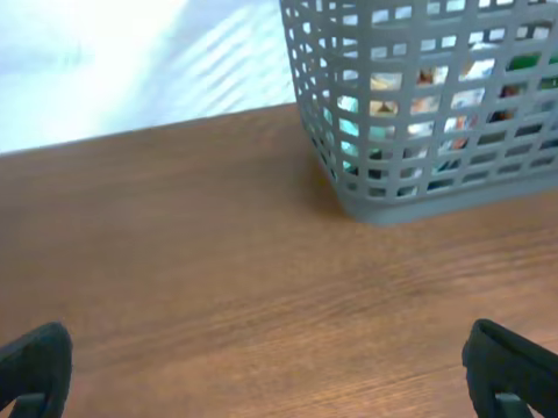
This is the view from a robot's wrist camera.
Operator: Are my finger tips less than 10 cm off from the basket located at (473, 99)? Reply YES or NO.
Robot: NO
